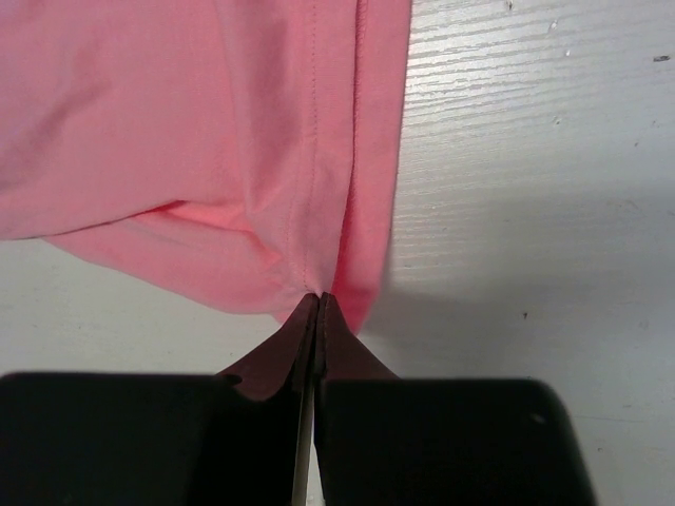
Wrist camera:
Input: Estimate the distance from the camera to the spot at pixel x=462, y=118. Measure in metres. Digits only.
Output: 0.154
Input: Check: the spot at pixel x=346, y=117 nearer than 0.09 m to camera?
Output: No
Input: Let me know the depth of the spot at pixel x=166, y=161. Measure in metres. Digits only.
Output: 0.195
